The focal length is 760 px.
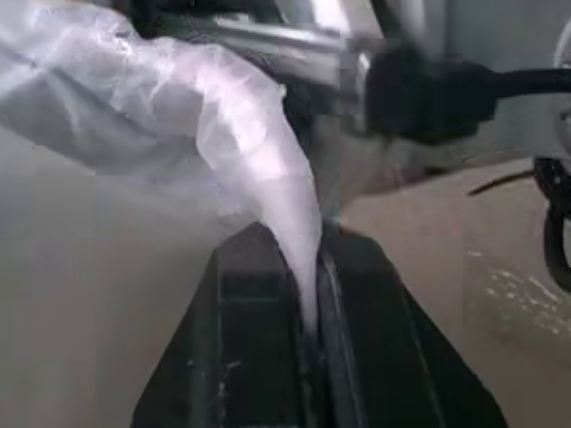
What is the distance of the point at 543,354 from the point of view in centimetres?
31.5

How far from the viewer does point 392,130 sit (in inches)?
4.90

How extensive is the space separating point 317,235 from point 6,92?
0.071 meters

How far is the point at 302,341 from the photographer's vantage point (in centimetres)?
7.2

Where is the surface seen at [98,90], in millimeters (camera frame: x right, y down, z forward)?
(-32, -21, 128)

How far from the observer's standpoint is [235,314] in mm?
71

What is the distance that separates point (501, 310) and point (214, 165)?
23.5 cm

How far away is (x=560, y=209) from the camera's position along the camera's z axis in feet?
0.941

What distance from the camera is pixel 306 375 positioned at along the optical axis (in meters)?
0.069

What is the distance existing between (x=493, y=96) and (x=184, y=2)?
6.4 cm

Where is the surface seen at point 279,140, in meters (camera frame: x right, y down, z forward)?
(-0.001, -0.010, 0.098)

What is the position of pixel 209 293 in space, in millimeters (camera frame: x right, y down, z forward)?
(-8, 8, 75)

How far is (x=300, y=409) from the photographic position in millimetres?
63

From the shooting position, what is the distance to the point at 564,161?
0.221 meters

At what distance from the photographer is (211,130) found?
0.110 meters

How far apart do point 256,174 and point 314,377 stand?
0.104 feet
